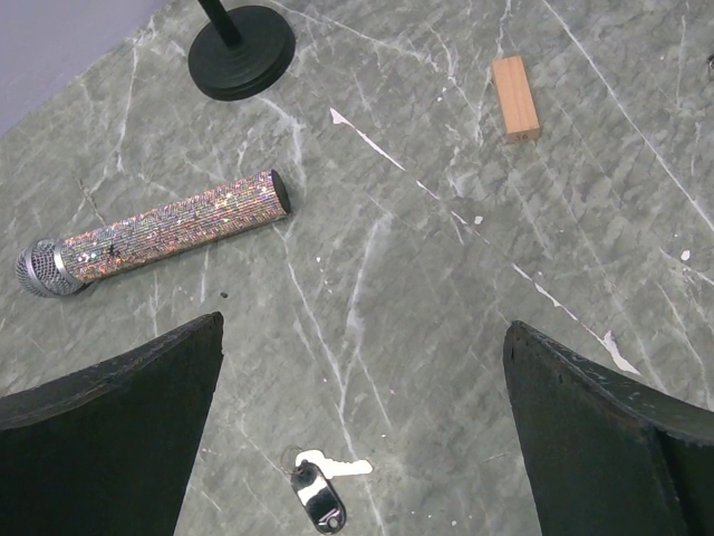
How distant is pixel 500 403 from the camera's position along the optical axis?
313 millimetres

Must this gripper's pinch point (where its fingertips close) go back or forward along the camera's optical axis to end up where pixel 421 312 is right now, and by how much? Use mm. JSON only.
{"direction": "forward", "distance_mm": 200}

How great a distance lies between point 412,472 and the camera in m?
0.312

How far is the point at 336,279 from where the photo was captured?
377 millimetres

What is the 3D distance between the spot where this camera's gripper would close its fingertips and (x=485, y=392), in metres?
0.200

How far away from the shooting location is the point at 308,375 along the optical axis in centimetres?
35.4

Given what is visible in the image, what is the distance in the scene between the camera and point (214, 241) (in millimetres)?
414

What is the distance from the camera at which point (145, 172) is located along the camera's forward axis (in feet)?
1.540

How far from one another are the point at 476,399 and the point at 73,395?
273 mm

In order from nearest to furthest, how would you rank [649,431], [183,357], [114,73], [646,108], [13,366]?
[649,431], [183,357], [646,108], [13,366], [114,73]

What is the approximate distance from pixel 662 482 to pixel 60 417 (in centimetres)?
9.0

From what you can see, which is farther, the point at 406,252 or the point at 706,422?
the point at 406,252

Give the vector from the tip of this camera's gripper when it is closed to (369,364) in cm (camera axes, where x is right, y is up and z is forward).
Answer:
(0.8, -5.1, 19.6)

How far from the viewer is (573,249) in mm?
337

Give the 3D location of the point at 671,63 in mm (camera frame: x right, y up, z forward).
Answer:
(251, 164, 369)

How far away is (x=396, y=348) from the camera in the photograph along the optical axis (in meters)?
0.345

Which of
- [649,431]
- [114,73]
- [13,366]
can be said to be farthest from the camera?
[114,73]

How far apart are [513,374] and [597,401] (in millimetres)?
53

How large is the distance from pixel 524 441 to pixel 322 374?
9.44 inches

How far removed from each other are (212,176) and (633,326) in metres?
0.364

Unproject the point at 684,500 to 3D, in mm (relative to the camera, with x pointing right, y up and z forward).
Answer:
(42, -30, 58)

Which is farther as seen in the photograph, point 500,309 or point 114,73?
point 114,73

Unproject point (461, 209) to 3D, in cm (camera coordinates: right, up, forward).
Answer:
(8.1, 4.5, 37.1)

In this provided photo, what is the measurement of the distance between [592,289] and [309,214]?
0.225 m

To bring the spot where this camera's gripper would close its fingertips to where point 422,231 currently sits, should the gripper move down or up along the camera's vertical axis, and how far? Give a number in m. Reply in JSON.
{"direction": "up", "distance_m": 0.046}

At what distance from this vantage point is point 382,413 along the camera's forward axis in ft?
1.085

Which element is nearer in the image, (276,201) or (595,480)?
(595,480)
